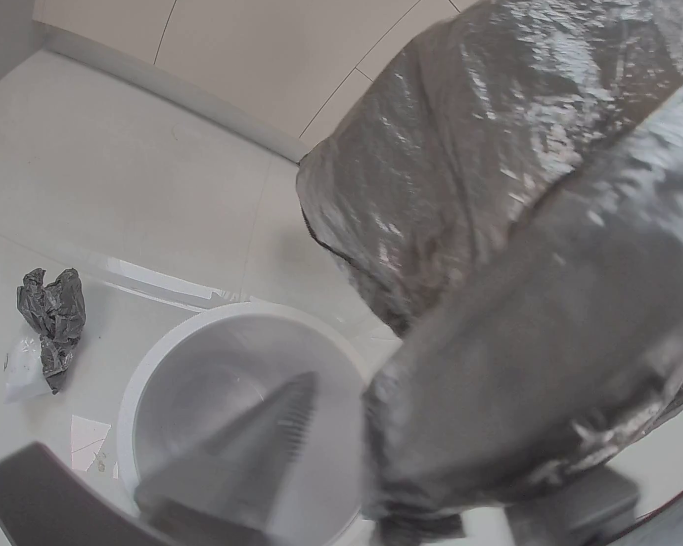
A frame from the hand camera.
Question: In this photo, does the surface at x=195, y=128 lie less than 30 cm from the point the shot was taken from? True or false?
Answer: false

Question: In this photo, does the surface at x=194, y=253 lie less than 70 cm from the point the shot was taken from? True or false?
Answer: true

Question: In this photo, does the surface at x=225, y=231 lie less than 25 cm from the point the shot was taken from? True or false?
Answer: false

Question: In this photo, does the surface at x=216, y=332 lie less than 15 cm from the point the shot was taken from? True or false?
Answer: false

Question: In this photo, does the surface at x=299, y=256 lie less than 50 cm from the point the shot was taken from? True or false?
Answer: false

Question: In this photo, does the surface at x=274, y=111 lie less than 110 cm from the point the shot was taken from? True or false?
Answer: true

